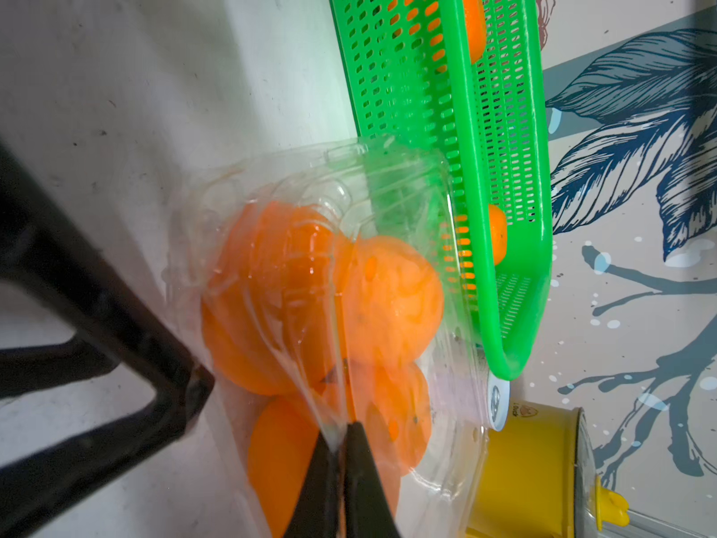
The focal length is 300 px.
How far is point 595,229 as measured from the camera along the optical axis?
435 mm

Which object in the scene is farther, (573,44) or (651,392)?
(651,392)

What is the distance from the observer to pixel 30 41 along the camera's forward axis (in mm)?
96

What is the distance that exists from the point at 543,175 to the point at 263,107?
13.88 inches

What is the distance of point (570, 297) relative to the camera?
1.571ft

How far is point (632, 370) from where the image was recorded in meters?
0.463

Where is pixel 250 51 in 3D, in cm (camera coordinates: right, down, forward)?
(-6.1, -11.4, 16.5)

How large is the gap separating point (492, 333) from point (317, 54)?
22.0 cm

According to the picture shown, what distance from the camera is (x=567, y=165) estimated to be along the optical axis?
42.8 cm

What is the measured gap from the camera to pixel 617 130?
0.390m

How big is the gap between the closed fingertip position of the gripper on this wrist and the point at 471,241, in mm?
151

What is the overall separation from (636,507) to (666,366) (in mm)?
246

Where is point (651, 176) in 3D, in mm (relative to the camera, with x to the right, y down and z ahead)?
(357, -106, 388)

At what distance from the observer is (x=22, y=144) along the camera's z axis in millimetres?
95

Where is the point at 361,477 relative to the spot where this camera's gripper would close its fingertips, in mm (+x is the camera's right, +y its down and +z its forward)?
(6, -4, -24)

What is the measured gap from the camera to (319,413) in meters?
0.091

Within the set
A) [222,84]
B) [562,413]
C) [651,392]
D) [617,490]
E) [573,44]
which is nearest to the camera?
[222,84]

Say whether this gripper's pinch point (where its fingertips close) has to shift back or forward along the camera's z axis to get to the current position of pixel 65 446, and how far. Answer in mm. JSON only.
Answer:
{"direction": "back", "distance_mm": 42}

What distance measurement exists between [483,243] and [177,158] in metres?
0.180

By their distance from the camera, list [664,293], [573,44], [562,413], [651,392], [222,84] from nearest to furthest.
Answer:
[222,84], [562,413], [573,44], [664,293], [651,392]

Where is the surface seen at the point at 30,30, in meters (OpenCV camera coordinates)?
(-0.114, -0.077, 0.096)

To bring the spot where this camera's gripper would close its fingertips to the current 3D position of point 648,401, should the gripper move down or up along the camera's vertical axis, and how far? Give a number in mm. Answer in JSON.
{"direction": "down", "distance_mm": 128}

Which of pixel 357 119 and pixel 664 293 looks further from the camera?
pixel 664 293

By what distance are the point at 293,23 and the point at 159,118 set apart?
0.377ft

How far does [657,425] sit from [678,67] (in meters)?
0.443

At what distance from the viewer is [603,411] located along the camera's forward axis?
0.501m

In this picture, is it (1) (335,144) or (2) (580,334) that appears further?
(2) (580,334)
